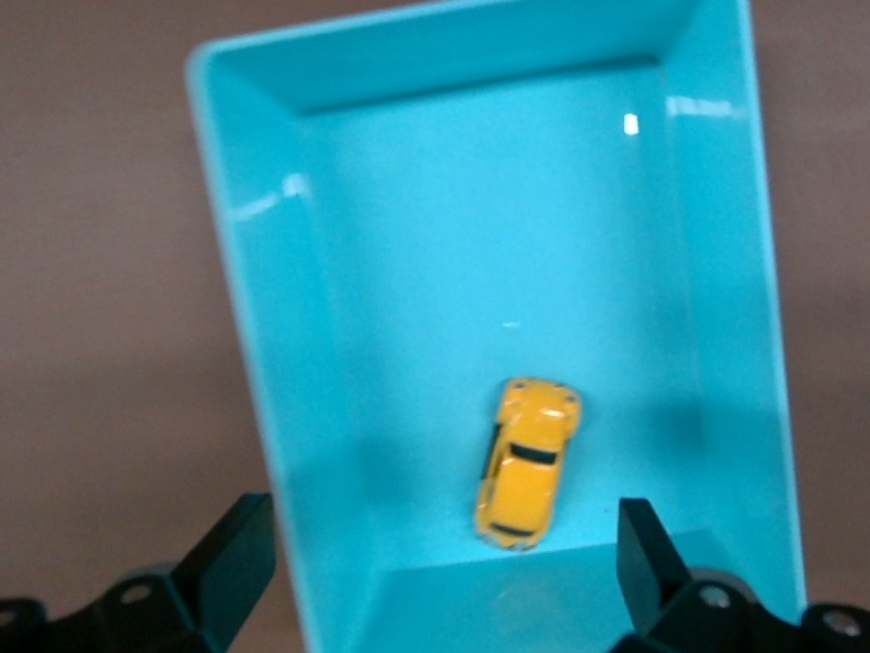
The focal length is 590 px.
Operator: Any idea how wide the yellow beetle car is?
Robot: around 42 mm
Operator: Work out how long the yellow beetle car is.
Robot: around 106 mm
